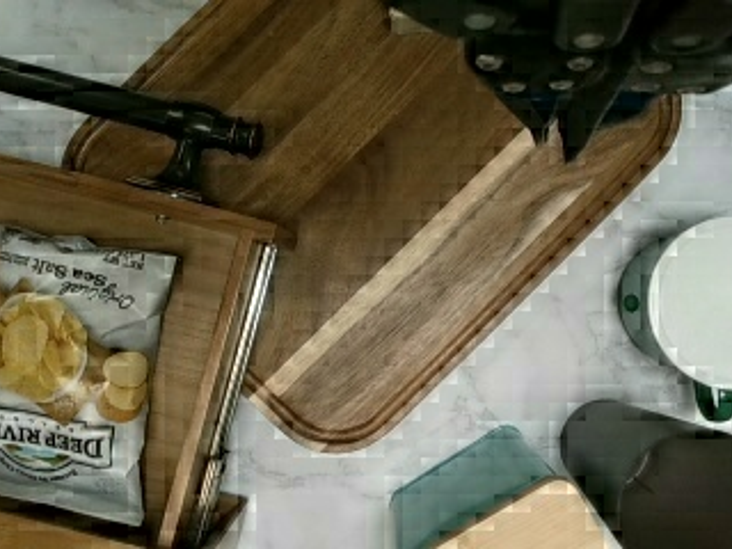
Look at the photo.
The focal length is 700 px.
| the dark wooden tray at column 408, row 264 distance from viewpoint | 52 cm |
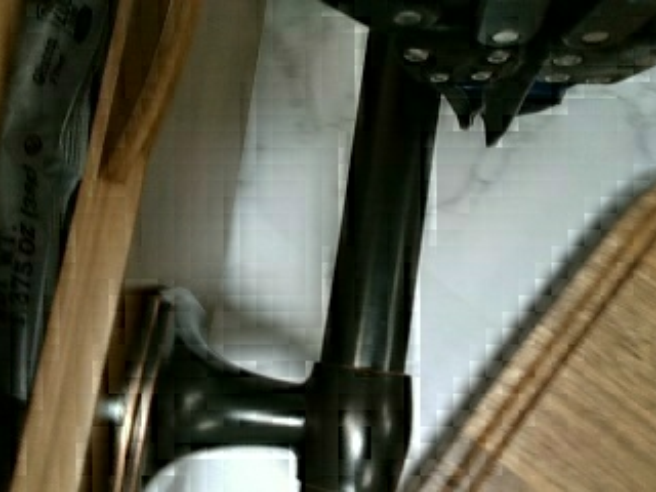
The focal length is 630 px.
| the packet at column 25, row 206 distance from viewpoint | 12 cm |
